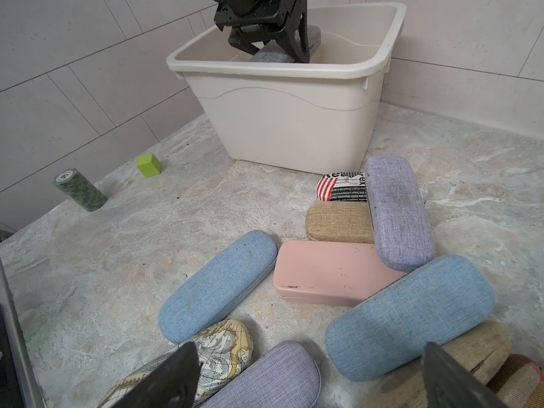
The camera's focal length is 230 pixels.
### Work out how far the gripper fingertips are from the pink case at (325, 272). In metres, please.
0.186 metres

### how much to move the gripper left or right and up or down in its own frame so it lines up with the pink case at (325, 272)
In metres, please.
right 0.020 metres / down 0.090 metres

